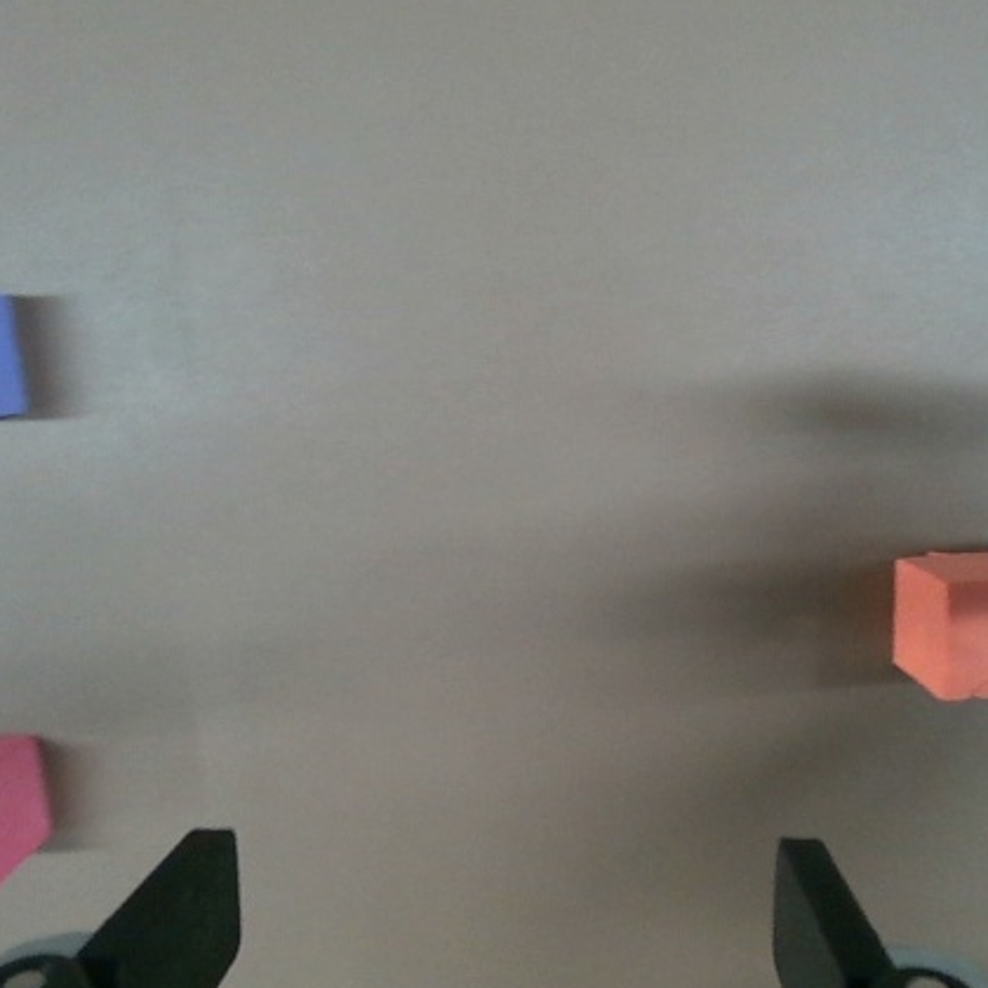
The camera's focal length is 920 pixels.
* **orange block pixel:** (972, 629)
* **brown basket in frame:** 0
